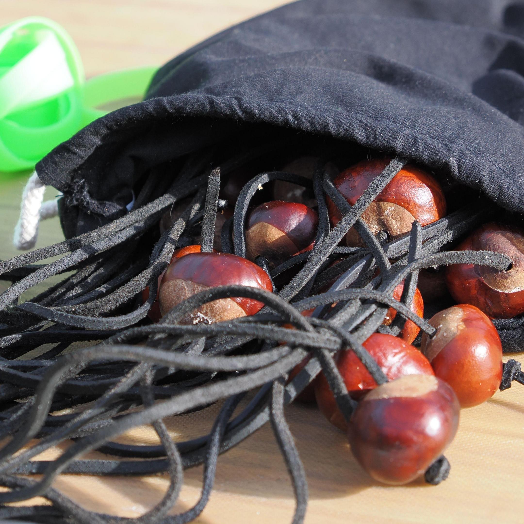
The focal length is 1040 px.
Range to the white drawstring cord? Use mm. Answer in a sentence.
The camera is separated from the white drawstring cord by 308 mm.
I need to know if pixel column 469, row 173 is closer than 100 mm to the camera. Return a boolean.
False
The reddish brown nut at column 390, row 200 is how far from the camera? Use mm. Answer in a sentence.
The reddish brown nut at column 390, row 200 is at a depth of 274 mm.
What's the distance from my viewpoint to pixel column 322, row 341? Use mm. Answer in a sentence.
The camera depth at pixel column 322, row 341 is 231 mm.
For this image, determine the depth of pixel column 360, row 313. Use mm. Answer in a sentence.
By my estimate, pixel column 360, row 313 is 246 mm from the camera.
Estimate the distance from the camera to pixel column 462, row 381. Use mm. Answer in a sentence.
By my estimate, pixel column 462, row 381 is 246 mm from the camera.
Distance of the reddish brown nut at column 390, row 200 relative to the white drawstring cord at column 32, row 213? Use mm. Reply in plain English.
Straight-line distance, the white drawstring cord at column 32, row 213 to the reddish brown nut at column 390, row 200: 109 mm.
